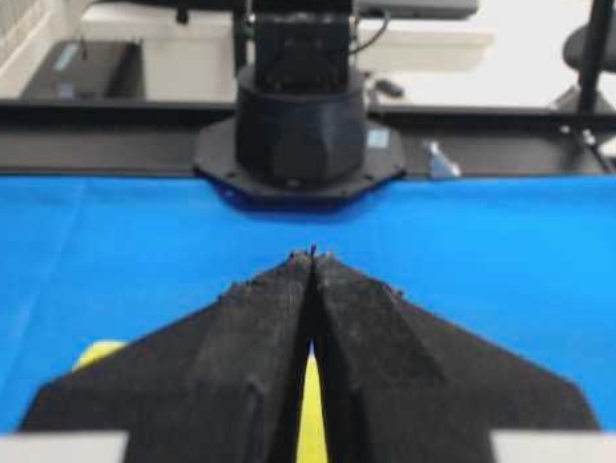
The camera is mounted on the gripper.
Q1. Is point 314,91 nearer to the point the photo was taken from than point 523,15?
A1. yep

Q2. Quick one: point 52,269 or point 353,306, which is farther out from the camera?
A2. Point 52,269 is the more distant one.

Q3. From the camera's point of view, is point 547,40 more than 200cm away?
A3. yep

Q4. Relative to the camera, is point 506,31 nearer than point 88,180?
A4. nope

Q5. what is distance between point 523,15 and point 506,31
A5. They're about 24.9cm apart.

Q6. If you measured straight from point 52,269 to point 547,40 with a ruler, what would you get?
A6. The distance is about 309.7cm.

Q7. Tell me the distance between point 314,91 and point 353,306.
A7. Straight line: 65.0cm.

